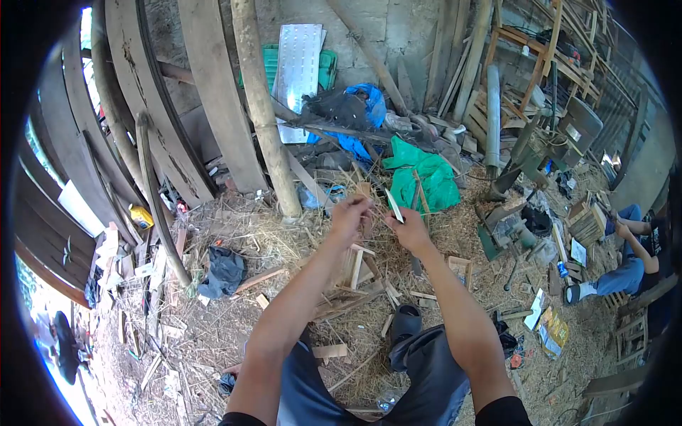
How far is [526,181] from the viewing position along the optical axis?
1.140 meters

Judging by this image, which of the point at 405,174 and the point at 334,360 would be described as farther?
the point at 405,174

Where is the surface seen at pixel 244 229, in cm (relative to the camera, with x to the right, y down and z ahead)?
(-49.4, 4.7, 94.6)

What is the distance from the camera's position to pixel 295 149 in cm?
107.9

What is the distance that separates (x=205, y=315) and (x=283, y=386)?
2.240 feet

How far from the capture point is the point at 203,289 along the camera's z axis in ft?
2.486

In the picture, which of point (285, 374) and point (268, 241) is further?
point (268, 241)

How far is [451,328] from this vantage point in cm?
28.7

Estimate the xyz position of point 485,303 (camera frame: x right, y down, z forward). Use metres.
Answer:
(0.580, 0.360, 0.748)

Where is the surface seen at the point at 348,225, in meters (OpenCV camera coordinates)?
(-0.001, 0.012, 0.407)

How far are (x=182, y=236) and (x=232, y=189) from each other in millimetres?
374

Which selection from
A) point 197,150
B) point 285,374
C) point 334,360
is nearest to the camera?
point 285,374

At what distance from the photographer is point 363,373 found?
63.7 cm

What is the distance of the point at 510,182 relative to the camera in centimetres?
70.3

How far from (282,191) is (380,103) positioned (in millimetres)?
732

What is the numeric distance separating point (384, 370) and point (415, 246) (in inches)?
22.33

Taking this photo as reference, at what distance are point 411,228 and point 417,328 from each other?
48.3 centimetres

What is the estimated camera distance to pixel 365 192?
898mm

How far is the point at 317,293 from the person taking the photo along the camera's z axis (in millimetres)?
340

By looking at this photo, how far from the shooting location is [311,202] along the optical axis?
95.6cm

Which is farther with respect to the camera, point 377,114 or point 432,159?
point 377,114

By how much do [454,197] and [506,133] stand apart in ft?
3.017

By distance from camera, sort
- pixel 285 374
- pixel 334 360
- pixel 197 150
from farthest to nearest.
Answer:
pixel 197 150 → pixel 334 360 → pixel 285 374
